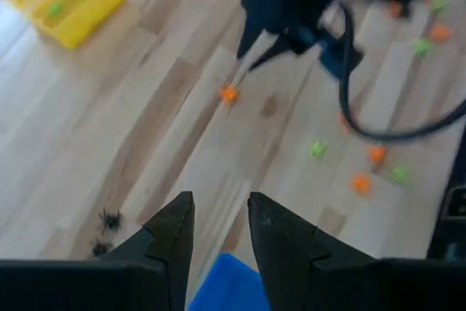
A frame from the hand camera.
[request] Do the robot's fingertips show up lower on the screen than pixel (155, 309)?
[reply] no
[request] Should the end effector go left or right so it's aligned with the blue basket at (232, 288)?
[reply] right
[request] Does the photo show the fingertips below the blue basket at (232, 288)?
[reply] no
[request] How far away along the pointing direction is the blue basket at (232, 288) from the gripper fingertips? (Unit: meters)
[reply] 0.157 meters
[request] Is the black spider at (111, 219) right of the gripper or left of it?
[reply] left
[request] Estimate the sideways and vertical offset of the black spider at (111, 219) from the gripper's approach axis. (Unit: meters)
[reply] left: 0.118 meters and down: 0.135 meters
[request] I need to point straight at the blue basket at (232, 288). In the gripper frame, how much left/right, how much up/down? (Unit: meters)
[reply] right: 0.029 meters and down: 0.199 meters
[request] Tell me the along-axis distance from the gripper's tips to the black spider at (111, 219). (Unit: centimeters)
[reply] 20.1 centimeters
